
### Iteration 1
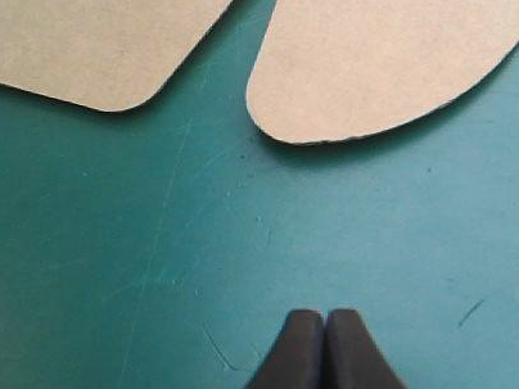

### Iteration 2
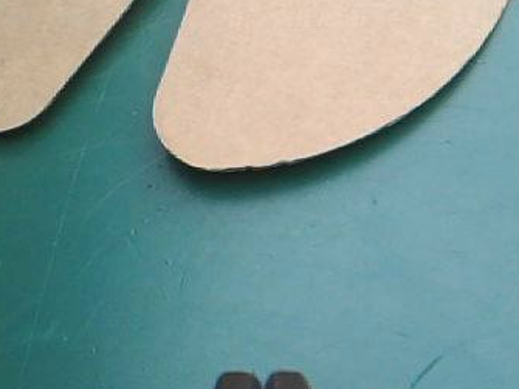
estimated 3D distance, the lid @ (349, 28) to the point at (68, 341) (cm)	12
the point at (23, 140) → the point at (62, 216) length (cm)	3
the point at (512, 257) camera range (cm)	21
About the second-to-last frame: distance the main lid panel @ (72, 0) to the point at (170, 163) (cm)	8
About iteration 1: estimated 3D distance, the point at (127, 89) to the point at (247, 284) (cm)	9
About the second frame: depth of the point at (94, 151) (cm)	23
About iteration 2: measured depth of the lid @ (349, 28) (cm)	24
